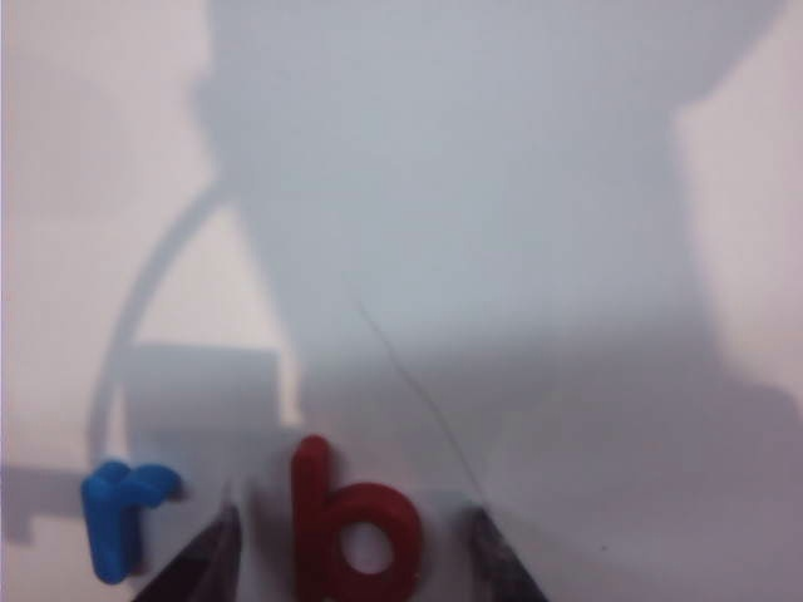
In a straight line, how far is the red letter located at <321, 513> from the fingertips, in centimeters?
~0.8 centimeters
